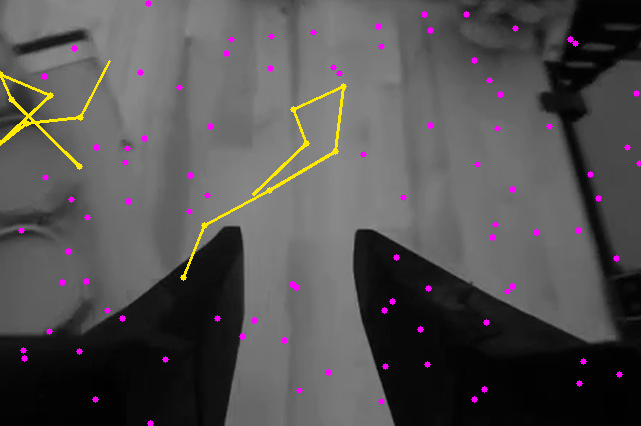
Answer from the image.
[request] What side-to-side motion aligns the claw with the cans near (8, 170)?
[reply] Left 0.167 m
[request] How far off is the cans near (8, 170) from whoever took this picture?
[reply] 0.277 m
